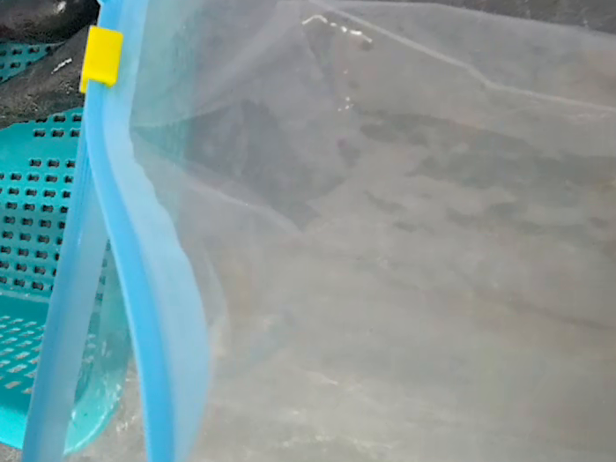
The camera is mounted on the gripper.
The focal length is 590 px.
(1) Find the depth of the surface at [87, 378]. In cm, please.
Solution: Roughly 20.0 cm
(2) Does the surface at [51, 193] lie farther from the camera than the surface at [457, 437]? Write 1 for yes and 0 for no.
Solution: 1
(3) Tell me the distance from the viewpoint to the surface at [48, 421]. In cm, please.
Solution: Roughly 18.4 cm
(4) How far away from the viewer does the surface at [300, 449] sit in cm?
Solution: Roughly 29.1 cm
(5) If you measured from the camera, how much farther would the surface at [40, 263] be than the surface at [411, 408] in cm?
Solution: Roughly 6.2 cm
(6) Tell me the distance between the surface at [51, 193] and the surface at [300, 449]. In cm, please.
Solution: Roughly 20.2 cm
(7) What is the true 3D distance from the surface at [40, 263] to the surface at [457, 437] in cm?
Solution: Roughly 23.8 cm
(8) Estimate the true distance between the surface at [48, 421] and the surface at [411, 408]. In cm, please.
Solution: Roughly 15.7 cm
